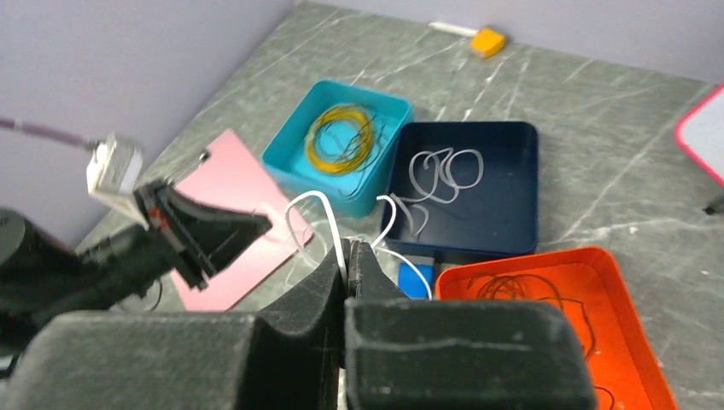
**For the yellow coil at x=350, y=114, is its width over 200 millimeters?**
no

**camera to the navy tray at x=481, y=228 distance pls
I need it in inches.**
19.1 inches

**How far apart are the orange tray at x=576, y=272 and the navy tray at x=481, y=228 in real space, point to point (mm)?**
120 millimeters

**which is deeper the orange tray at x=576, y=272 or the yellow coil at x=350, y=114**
the yellow coil

